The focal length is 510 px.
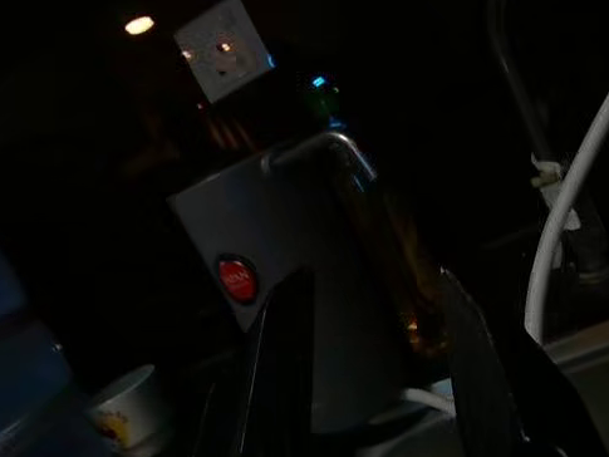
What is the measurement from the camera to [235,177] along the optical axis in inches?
15.08

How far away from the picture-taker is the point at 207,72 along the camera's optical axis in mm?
512

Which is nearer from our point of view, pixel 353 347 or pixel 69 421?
pixel 353 347

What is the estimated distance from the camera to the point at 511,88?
394 millimetres

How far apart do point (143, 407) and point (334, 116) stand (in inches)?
14.39

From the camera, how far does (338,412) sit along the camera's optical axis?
426mm

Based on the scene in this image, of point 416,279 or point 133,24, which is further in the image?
point 133,24

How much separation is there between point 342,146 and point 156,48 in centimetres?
31.1

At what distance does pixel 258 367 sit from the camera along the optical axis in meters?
0.075

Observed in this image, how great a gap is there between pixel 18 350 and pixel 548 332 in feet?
1.674

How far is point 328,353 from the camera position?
413mm

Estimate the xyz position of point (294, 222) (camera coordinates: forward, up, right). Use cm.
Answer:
(39.3, 0.5, -0.7)

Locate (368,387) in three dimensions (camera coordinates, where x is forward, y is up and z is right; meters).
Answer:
(0.424, -0.132, 0.054)

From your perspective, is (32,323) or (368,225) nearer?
(368,225)

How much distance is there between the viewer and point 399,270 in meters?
0.440

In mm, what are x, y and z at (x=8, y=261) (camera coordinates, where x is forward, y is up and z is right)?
(574, -36, -325)

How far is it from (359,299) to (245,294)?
94mm

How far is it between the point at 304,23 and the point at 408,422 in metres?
0.377

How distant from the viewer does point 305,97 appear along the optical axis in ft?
1.514

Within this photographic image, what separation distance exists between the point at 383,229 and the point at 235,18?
0.838 feet

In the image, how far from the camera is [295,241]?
0.394 meters
